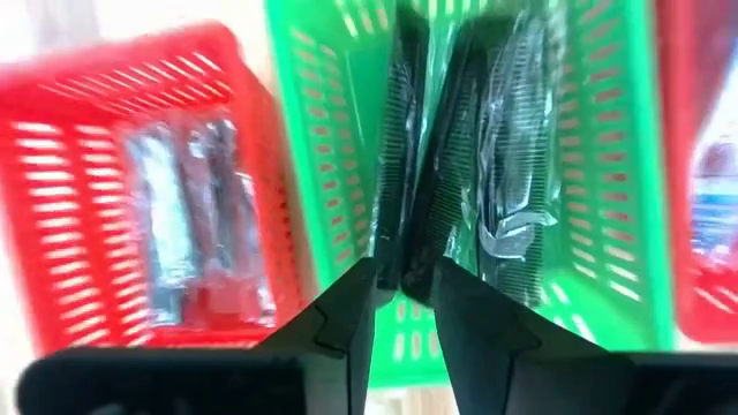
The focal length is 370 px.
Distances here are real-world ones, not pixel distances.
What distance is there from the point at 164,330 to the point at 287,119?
0.148 meters

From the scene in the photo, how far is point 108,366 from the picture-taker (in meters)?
0.034

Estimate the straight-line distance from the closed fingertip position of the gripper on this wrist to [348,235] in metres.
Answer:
0.050

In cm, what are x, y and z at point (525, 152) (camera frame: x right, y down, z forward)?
(6.1, -2.2, 14.7)

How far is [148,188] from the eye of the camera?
0.188 m

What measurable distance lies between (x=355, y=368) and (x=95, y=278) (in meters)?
0.171

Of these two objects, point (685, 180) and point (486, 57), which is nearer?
point (685, 180)

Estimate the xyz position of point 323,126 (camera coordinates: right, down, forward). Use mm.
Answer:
(-18, -32, 143)

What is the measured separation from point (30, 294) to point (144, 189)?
0.207 ft

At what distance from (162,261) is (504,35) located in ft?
0.628

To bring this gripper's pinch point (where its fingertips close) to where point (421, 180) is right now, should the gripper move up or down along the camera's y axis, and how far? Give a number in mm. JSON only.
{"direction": "up", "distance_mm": 31}

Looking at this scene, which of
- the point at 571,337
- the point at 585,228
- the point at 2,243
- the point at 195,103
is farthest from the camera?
the point at 2,243

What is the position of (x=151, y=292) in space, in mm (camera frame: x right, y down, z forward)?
(-114, 44, 194)

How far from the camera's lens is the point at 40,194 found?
0.160 m

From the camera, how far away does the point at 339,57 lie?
0.545 ft

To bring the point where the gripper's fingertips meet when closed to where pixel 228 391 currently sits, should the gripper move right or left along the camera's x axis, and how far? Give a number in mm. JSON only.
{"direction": "left", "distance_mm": 24}

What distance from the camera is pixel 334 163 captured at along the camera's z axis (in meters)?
0.149

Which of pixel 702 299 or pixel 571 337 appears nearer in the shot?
pixel 571 337

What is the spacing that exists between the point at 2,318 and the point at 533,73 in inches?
12.86

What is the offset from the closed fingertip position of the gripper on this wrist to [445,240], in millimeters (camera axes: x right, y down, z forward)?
(22, -5, 51)

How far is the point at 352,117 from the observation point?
0.173 meters

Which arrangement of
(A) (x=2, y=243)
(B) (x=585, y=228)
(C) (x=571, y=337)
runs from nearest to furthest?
(C) (x=571, y=337) → (B) (x=585, y=228) → (A) (x=2, y=243)

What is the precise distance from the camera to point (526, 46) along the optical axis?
0.475 feet

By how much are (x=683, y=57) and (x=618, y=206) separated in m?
0.049

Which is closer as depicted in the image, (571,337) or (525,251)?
(571,337)

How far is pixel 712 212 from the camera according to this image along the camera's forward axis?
13.3cm

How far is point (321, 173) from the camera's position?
0.445 feet
